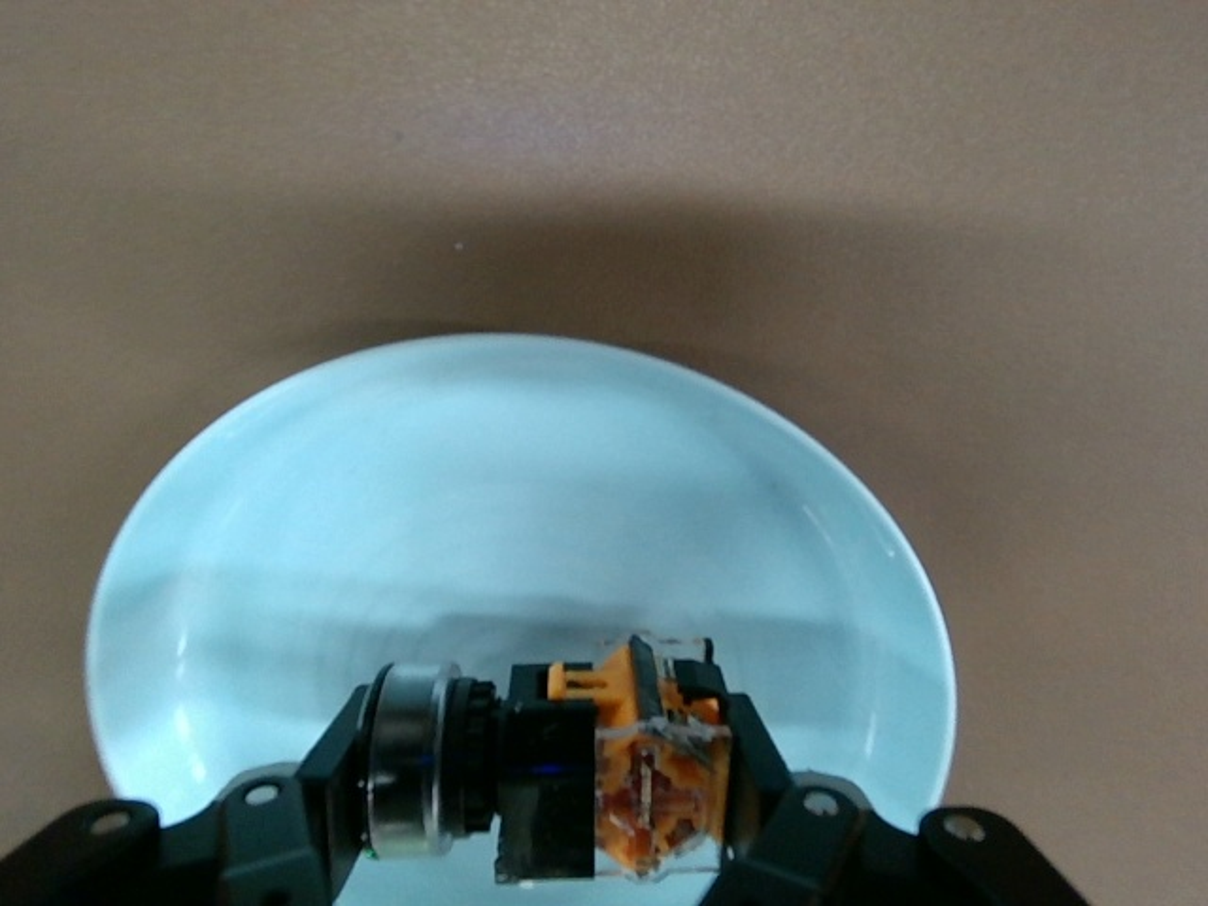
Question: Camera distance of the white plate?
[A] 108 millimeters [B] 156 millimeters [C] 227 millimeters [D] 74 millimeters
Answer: B

